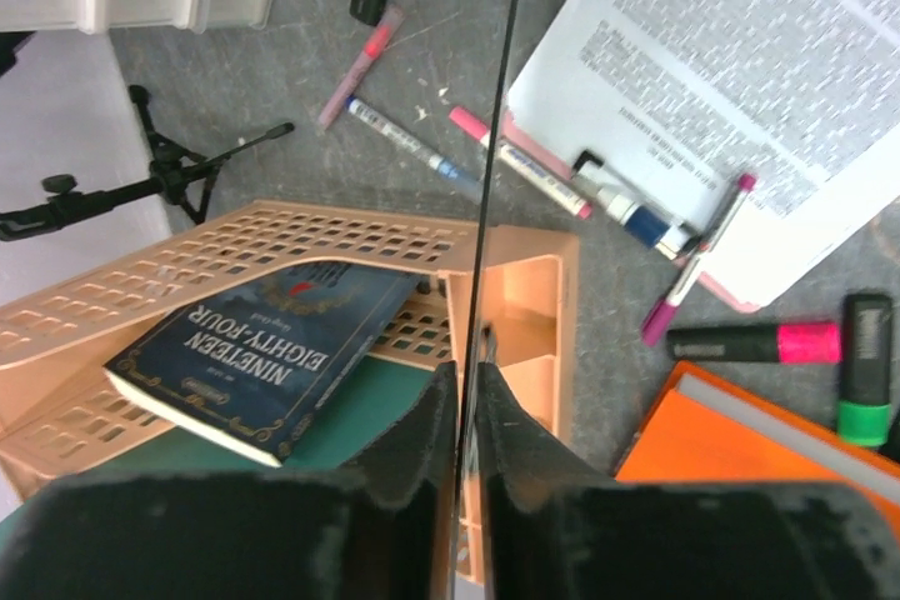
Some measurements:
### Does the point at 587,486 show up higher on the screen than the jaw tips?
no

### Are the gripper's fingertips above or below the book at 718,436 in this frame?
above

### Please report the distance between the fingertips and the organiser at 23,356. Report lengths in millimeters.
287

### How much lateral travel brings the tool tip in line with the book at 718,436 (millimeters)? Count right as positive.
168

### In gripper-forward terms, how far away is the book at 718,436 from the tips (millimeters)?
80

